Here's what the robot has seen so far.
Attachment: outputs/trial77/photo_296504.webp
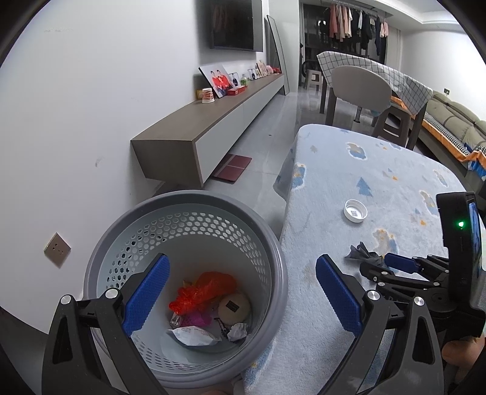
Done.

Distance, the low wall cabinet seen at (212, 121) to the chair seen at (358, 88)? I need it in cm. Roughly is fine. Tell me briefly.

Around 79cm, point to point.

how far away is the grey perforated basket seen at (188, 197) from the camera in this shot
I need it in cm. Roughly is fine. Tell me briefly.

Depth: 27cm.

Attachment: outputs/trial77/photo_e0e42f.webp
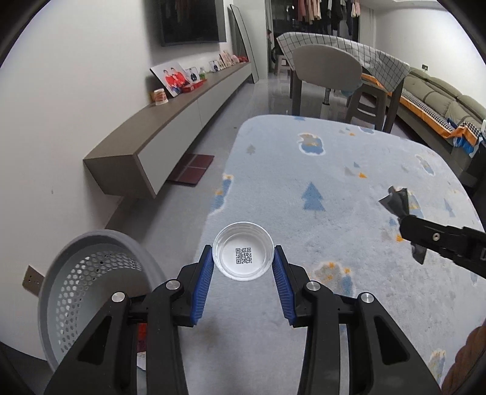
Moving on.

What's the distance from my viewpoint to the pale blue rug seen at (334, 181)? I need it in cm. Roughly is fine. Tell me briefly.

Approximately 28cm.

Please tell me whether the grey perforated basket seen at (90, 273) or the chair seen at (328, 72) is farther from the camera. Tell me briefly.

The chair lies farther out.

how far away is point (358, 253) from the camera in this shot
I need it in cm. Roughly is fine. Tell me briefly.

About 19cm from the camera.

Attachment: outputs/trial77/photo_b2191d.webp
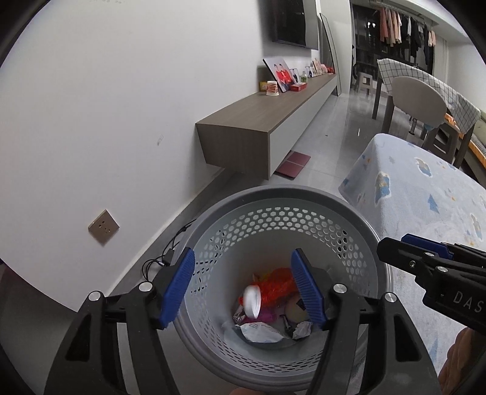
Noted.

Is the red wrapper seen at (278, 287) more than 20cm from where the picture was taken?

yes

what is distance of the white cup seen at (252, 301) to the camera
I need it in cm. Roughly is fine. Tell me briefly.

I'd say 30cm.

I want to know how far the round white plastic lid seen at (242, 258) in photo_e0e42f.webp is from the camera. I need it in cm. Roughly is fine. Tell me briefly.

12cm, roughly.

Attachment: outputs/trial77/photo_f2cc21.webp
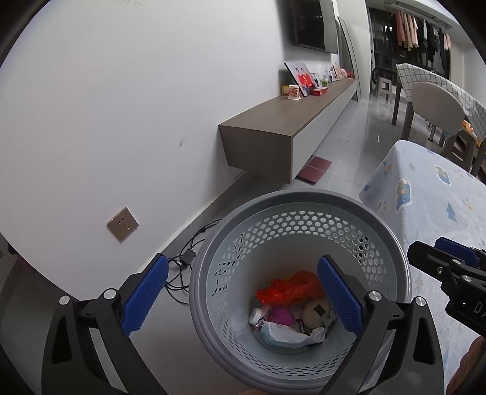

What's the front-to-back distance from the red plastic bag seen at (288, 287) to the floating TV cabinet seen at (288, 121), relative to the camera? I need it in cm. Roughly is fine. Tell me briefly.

That's about 32cm.

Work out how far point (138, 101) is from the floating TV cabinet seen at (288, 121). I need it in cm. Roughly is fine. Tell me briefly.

Around 53cm.

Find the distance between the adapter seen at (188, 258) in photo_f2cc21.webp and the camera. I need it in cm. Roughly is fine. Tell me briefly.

That's 70cm.

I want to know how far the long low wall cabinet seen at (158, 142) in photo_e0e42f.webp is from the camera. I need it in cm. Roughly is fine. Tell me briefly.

Depth: 60cm.

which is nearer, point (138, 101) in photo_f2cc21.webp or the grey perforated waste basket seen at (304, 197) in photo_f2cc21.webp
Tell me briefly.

The grey perforated waste basket seen at (304, 197) in photo_f2cc21.webp.

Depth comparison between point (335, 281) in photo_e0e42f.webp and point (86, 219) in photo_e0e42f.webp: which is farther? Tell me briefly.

Point (86, 219) in photo_e0e42f.webp is further.

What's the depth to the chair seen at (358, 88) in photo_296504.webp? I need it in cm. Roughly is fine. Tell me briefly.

The camera is 71cm from the chair seen at (358, 88) in photo_296504.webp.

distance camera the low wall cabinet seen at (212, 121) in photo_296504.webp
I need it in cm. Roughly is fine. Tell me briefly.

It's about 68cm away.

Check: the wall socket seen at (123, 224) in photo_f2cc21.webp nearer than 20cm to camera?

no

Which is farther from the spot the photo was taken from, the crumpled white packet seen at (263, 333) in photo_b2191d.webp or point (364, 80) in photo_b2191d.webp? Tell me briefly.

The more distant is point (364, 80) in photo_b2191d.webp.

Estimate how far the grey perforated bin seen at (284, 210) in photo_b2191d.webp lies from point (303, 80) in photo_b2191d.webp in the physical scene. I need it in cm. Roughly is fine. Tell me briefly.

It comes to 135cm.

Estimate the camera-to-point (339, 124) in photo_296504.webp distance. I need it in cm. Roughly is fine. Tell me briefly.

187cm.

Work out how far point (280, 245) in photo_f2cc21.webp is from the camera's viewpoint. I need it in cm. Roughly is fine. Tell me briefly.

Close to 33cm.

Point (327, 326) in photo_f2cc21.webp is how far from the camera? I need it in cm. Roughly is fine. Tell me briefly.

I'd say 31cm.

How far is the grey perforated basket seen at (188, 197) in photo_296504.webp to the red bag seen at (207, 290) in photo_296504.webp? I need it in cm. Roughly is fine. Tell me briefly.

About 18cm apart.

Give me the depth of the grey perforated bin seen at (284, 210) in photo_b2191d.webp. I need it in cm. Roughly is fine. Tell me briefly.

About 29cm from the camera.

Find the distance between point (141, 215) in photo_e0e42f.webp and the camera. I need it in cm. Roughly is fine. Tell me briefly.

It's 82cm away.

